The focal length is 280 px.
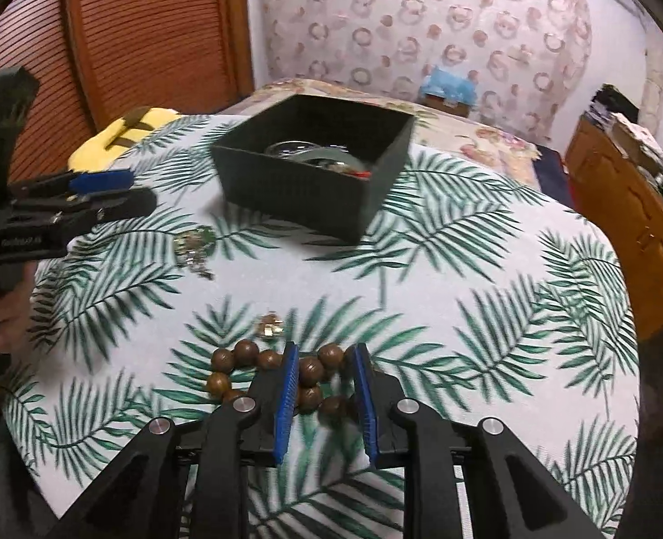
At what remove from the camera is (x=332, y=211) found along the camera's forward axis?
0.598ft

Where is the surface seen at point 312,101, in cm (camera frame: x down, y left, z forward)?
(-17.1, 1.9, 24.9)

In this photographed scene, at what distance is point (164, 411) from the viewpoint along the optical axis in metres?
0.124

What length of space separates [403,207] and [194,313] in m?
0.179

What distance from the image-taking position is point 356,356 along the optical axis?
0.359ft

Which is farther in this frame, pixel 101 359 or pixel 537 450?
pixel 101 359

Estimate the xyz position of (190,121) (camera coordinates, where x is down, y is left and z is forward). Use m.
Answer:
(-0.240, 0.223, 0.363)

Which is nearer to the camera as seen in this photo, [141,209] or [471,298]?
[141,209]

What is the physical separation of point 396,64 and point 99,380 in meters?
2.142

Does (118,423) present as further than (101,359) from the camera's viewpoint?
No

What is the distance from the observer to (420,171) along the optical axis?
25.9cm

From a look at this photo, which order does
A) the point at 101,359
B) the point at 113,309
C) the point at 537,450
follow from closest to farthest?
the point at 537,450
the point at 101,359
the point at 113,309

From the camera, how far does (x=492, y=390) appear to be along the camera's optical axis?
134 millimetres

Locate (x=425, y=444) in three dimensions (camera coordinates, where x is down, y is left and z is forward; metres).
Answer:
(0.045, -0.025, 0.060)

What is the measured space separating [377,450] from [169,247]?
20.8cm

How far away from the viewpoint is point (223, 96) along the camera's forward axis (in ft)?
3.498

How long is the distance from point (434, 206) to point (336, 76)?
205.3 centimetres

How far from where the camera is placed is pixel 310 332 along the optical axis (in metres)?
0.158

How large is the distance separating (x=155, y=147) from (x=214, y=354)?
34.3 cm

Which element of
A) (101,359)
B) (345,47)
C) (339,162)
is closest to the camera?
(101,359)

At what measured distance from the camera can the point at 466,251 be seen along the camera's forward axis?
0.646 ft

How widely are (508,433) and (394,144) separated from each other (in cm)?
18.1

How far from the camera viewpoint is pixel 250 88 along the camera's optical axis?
1.847m
